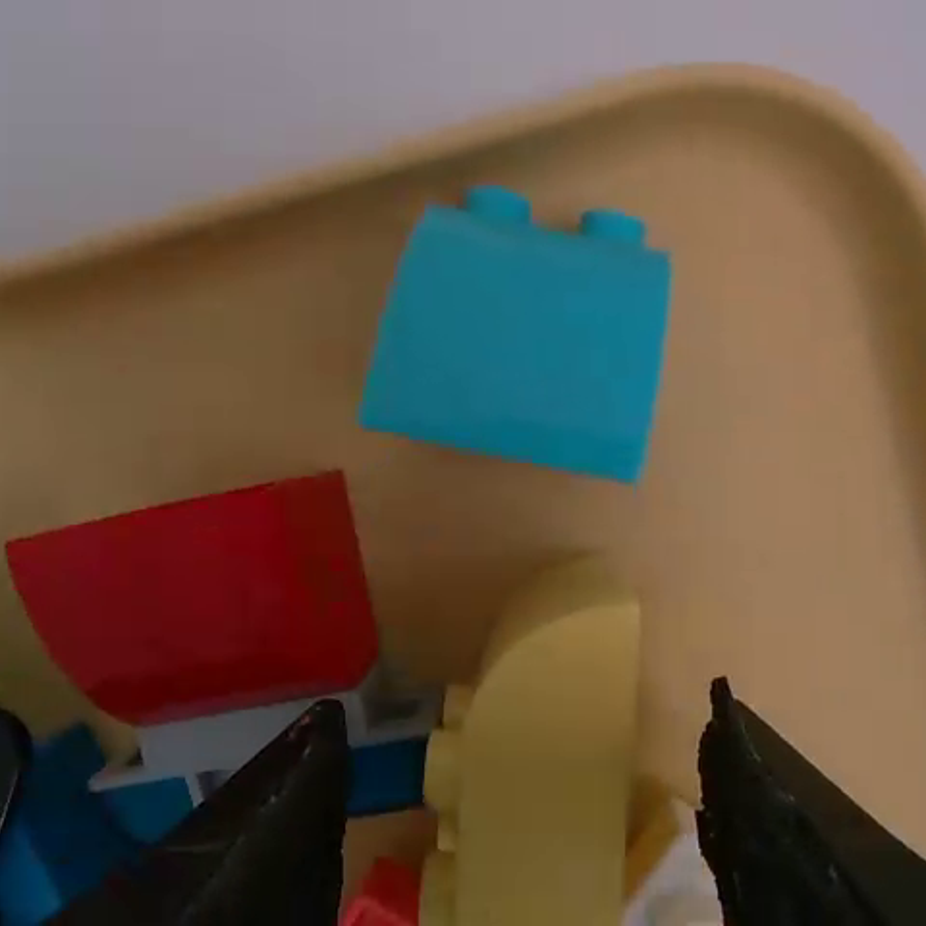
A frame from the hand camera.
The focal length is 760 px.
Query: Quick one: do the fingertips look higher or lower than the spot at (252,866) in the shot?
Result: higher
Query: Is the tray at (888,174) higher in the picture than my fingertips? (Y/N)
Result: Y
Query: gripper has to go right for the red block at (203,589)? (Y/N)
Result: N
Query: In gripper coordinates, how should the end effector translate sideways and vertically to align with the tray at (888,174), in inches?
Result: 2.0 right, then 2.5 up
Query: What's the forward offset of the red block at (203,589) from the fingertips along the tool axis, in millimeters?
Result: 6
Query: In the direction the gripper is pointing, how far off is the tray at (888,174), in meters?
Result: 0.041
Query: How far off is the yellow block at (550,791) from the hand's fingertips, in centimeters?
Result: 0.8
